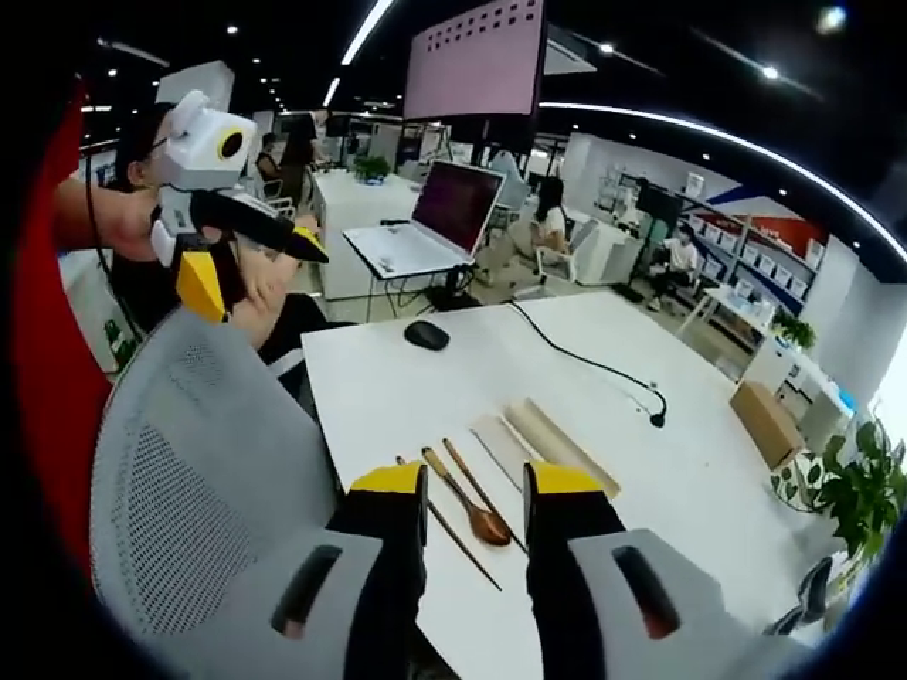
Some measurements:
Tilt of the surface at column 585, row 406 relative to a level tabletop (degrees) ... 0
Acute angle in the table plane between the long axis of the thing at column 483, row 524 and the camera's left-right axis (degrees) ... 50
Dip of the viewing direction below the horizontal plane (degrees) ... 34
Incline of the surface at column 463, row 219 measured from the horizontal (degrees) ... 76
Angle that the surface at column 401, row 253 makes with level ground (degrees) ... 3
